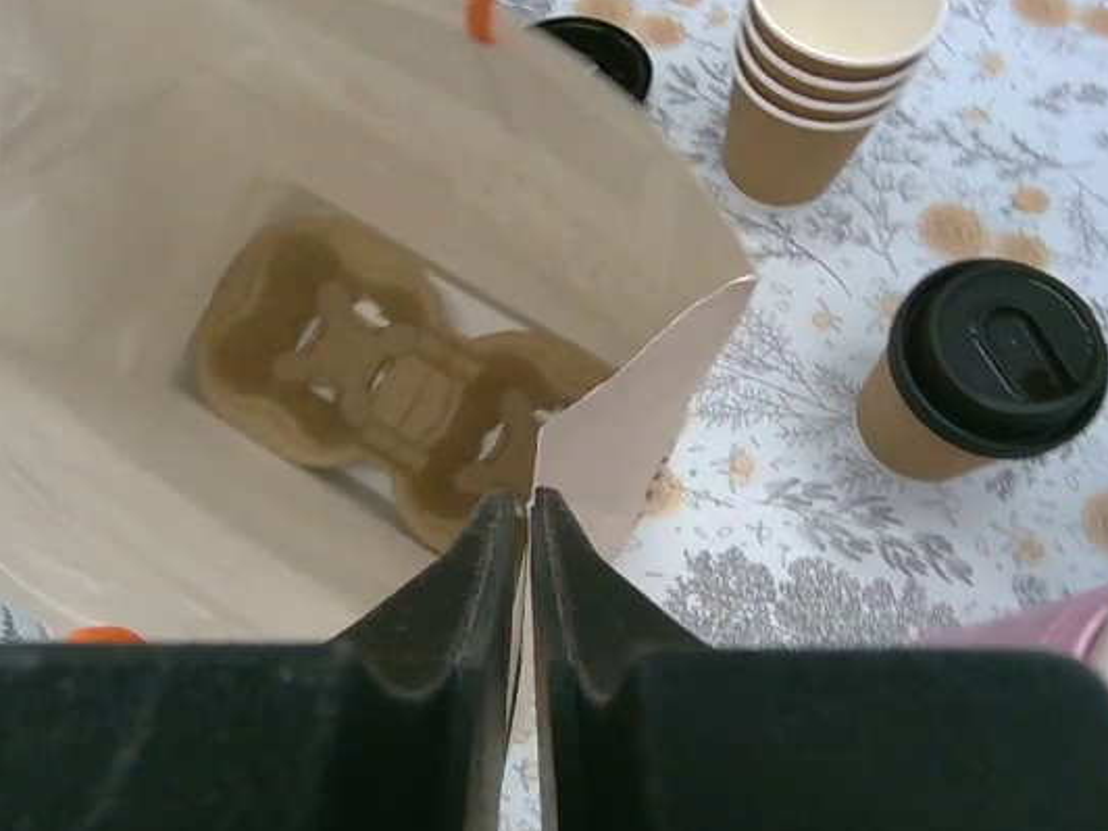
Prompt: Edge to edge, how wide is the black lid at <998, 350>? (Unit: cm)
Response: 8.6 cm.

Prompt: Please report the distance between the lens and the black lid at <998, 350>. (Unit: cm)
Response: 33.0 cm.

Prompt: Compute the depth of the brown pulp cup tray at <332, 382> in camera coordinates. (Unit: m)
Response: 0.295 m.

